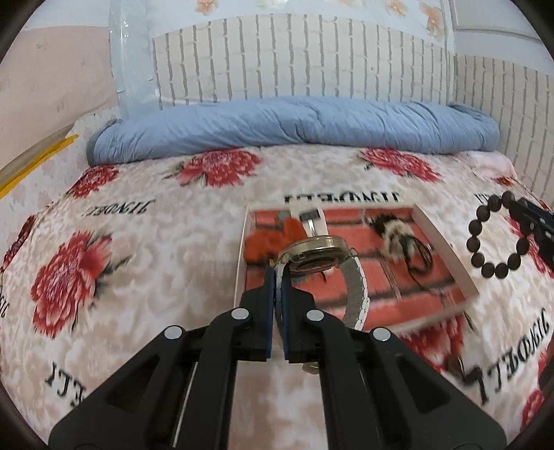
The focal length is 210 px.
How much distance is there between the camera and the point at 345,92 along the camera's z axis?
0.961 metres

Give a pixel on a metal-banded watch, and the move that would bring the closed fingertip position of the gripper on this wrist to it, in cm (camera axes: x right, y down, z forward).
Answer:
[317, 251], offset (2.3, -1.8, -1.3)

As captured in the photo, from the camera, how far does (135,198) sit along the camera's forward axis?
474mm

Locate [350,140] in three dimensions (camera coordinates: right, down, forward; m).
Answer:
(0.259, -0.284, 0.689)

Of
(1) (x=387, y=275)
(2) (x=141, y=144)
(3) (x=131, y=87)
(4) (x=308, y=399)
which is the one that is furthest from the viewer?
(3) (x=131, y=87)

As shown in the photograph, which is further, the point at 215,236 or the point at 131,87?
the point at 131,87

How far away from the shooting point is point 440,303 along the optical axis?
0.723 feet

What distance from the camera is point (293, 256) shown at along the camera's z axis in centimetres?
11.7

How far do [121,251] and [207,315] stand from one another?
0.753ft

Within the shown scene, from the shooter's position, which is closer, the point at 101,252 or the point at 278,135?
the point at 101,252

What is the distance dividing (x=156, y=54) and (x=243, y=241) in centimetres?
120.9

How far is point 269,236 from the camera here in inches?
11.28

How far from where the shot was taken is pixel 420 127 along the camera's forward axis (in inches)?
25.78

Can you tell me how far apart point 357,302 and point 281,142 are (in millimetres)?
674

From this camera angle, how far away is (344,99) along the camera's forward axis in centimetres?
78.2

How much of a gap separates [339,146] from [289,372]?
70.0 cm

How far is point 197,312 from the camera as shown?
235 millimetres

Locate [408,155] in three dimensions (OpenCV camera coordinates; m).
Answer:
(0.492, -0.241, 0.665)

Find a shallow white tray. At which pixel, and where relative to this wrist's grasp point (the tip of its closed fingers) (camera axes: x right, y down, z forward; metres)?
(447, 244), offset (0.282, 0.005, 0.140)
